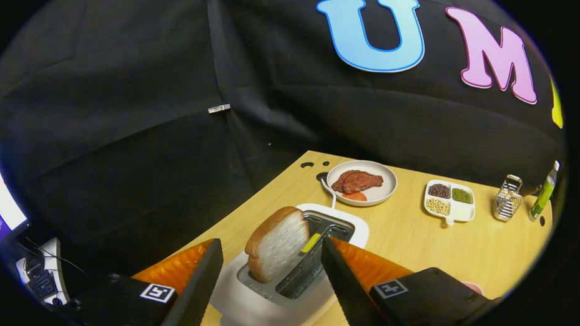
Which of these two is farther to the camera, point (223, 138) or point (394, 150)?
point (223, 138)

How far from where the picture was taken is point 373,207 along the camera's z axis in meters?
0.48

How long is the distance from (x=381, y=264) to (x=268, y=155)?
2.780ft

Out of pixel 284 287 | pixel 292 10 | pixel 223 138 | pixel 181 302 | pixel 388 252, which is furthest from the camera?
pixel 223 138

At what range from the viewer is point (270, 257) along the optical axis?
17.5 cm

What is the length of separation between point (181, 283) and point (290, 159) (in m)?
0.83

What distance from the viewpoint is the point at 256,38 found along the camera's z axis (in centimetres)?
64.1

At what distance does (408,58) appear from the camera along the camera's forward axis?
0.44 m

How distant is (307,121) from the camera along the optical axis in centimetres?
75.9

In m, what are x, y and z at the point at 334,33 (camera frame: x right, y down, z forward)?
(0.151, -0.461, 0.509)

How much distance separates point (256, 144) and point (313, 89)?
380 mm

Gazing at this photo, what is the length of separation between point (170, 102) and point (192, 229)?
59.6 cm

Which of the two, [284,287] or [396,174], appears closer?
[284,287]

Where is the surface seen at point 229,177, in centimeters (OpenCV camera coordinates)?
(-26.4, 7.3, 86.5)

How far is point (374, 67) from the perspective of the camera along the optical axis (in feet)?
1.70

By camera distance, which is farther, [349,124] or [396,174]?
[349,124]

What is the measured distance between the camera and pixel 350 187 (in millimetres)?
527

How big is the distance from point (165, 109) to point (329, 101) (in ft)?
1.86

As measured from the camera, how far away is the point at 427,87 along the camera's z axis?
0.46m

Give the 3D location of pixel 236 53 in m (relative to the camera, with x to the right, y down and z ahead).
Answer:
(-0.202, -0.499, 0.685)

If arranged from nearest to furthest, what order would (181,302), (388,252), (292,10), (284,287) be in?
(181,302), (284,287), (388,252), (292,10)

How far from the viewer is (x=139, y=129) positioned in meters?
0.53

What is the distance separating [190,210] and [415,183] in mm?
821
